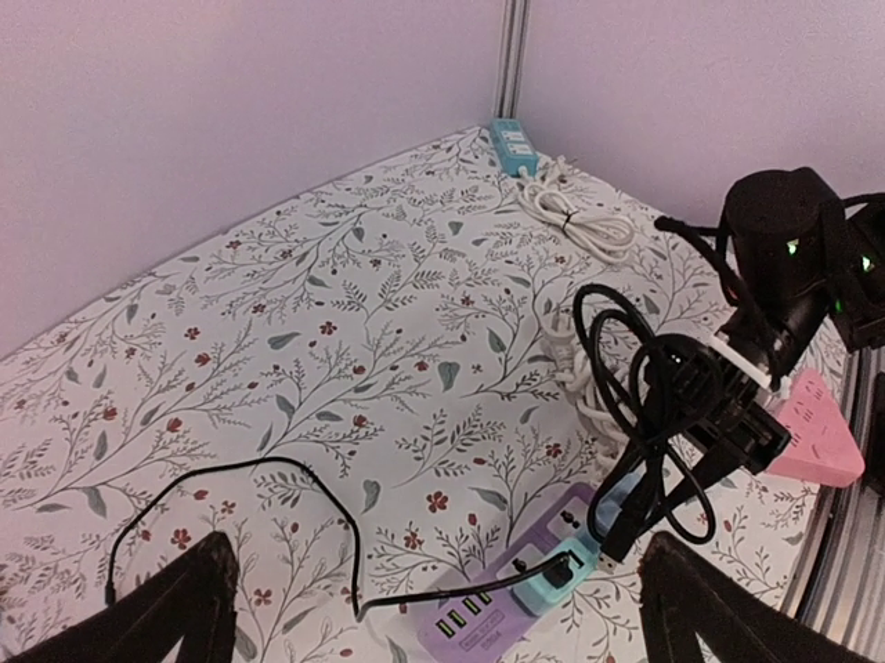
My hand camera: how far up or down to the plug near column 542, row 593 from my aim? Down 13.7 cm.
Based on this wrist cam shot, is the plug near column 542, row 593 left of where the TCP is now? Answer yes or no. No.
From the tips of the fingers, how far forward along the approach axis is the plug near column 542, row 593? 7.9 cm.
